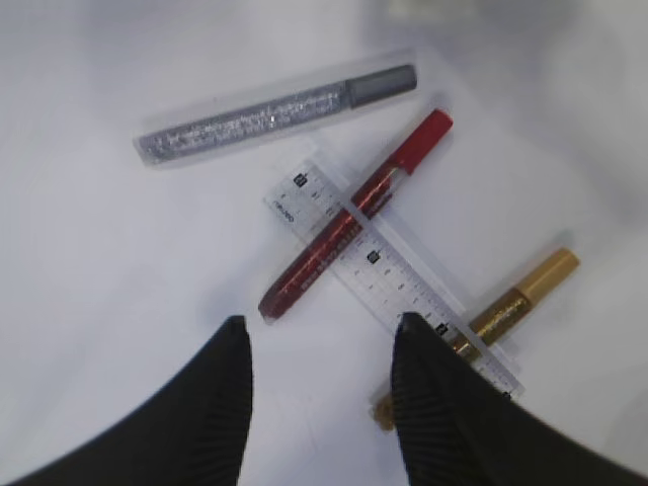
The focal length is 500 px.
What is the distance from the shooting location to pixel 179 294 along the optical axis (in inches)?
9.41

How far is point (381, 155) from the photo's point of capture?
242 millimetres

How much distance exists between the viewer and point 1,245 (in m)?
0.228

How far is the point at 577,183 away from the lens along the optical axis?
0.255 meters

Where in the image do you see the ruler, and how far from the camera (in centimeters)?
(390, 265), 24.8 centimeters

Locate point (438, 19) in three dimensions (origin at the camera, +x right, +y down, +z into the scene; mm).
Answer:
(54, -97, 239)

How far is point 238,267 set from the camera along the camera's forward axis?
0.240m

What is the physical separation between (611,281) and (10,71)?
0.308m

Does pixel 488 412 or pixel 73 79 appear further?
pixel 73 79

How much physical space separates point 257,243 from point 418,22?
13.0cm

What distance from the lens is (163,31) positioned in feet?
0.740

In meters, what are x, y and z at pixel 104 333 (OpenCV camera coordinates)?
(-0.105, 0.052, 0.237)

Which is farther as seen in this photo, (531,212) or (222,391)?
(531,212)

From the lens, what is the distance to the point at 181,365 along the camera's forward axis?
24.3cm

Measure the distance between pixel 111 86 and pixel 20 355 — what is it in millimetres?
133

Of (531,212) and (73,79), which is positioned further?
(531,212)

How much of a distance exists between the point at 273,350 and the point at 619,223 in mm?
190

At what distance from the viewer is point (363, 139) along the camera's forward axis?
24.0cm
